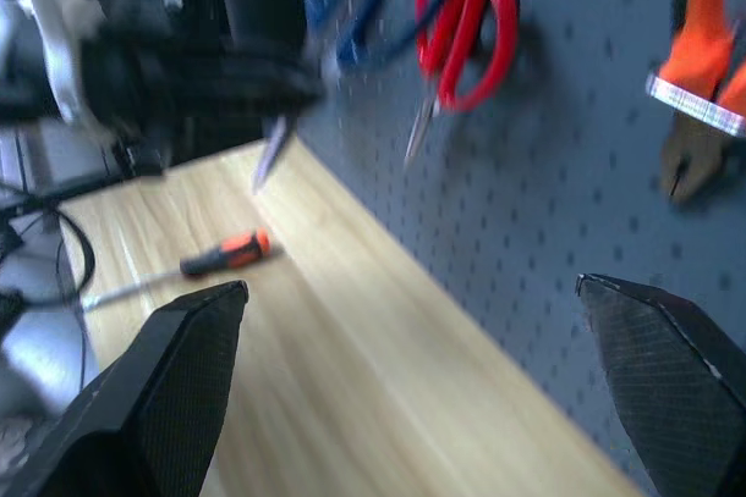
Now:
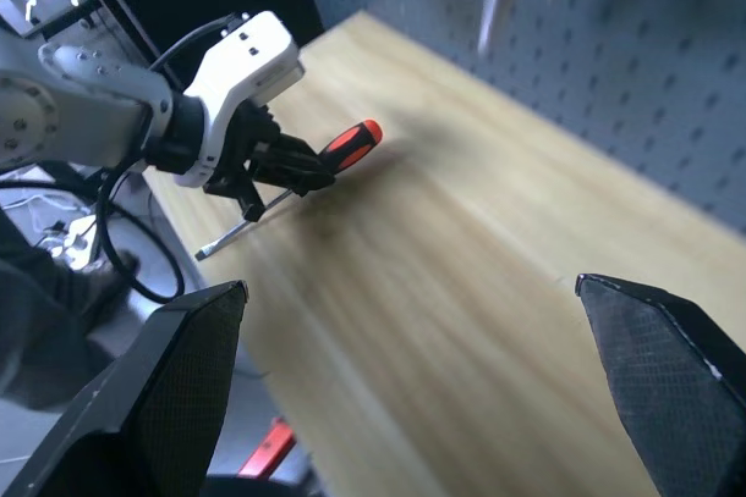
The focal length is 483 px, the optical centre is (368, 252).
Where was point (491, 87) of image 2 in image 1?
[374, 218]
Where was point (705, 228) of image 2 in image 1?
[501, 362]
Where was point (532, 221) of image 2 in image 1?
[377, 333]
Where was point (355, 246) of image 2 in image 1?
hidden
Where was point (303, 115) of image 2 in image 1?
[212, 204]
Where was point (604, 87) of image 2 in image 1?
[444, 239]
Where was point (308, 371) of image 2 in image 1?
hidden
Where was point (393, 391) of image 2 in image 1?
[224, 458]
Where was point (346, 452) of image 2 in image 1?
out of view
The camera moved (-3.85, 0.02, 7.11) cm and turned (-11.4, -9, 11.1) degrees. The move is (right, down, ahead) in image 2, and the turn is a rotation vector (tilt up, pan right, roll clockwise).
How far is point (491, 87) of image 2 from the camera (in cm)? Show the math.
Same point in image 1: (374, 218)
Lens distortion: small
With the camera's turn undone = (374, 218) rotated by (11.4, 9, -11.1) degrees = (435, 110)
Disparity in x = 435 - 491 = -56 px
Pixels from centre = 435 - 368 = 67 px
Depth = (focal length * move right - pixels from centre * move ahead) / disparity = (483 * (-3.85) - 67 * 7.11) / (-56) = (-1859.55 - 476.37) / (-56) = -2335.92 / (-56) = 41.7 cm
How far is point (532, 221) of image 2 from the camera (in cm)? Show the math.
Same point in image 1: (377, 333)
Lens distortion: small
With the camera's turn undone = (377, 333) rotated by (11.4, 9, -11.1) degrees = (459, 226)
Disparity in x = 459 - 532 = -73 px
Pixels from centre = 459 - 368 = 91 px
Depth = (focal length * move right - pixels from centre * move ahead) / disparity = (483 * (-3.85) - 91 * 7.11) / (-73) = (-1859.55 - 647.01) / (-73) = -2506.56 / (-73) = 34.3 cm
